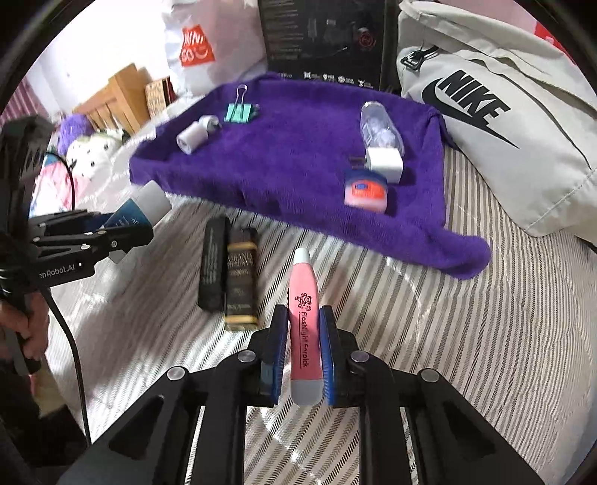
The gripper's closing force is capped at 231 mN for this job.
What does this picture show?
Black gripper jaws hold a pink tube over a striped bed cover, with a purple towel, small toiletry-like items, a Nike bag and a second hand-held gripper around it.
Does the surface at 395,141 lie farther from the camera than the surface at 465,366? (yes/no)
Yes.
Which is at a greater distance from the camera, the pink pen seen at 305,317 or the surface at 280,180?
The surface at 280,180.
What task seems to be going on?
Picking up and sorting small items
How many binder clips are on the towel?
One
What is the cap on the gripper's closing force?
The closing force is capped at 231 mN.
